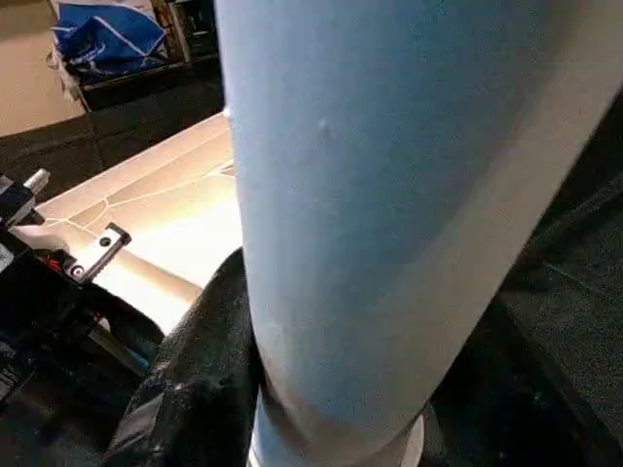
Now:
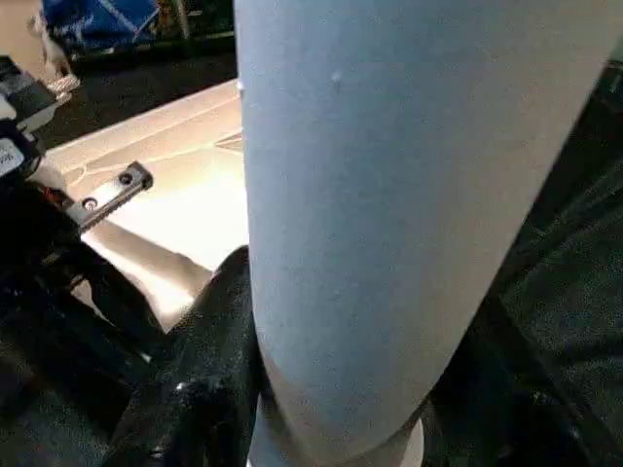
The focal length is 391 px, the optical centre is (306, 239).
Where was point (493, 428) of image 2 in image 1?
on the gripper
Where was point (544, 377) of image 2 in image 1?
on the gripper
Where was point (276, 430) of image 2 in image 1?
on the gripper
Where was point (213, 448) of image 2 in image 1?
on the gripper
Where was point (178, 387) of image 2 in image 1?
on the gripper
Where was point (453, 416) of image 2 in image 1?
on the gripper
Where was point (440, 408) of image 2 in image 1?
on the gripper
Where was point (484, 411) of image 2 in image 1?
on the gripper
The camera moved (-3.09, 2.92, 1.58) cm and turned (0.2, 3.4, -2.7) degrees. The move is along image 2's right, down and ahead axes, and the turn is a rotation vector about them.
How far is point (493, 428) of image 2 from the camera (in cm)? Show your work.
Same point in image 1: it moves with the camera, so can't triangulate
Depth ≈ 6.6 cm
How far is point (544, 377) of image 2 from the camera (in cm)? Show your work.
Same point in image 1: it moves with the camera, so can't triangulate
Depth ≈ 6.2 cm
